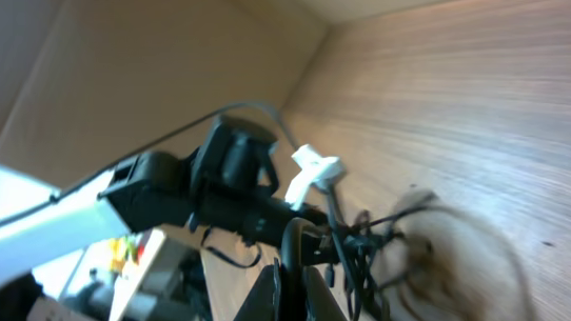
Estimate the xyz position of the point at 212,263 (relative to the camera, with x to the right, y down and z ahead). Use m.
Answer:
(-0.198, 0.281, 0.937)

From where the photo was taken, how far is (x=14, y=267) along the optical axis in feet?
1.127

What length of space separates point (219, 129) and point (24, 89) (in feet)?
2.585

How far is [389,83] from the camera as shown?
61.1cm

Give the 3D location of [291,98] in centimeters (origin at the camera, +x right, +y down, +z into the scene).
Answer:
(1.8, -18.1, 99.5)

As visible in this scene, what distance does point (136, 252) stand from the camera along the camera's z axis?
90.15 inches

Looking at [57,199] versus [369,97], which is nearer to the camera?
[57,199]

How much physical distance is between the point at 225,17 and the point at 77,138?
0.510m

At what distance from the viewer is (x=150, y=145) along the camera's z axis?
3.113ft

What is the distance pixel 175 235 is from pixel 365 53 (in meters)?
0.754

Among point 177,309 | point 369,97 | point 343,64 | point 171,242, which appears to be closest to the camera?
point 369,97

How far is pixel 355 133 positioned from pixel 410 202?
0.214 metres

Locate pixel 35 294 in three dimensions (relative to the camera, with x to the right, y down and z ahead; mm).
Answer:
(-309, 165, 426)

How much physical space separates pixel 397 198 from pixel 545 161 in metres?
0.183

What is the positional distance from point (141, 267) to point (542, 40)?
2309 mm

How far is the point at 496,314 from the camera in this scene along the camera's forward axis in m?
0.306

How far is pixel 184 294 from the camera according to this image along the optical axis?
251.3 cm

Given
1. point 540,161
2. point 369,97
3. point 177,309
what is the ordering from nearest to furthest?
point 540,161 → point 369,97 → point 177,309

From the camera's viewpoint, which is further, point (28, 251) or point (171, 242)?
point (171, 242)

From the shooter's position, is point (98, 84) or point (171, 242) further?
point (171, 242)

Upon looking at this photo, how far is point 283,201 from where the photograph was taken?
0.401 meters

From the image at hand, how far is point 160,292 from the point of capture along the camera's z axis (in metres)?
2.472

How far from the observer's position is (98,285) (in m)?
2.263
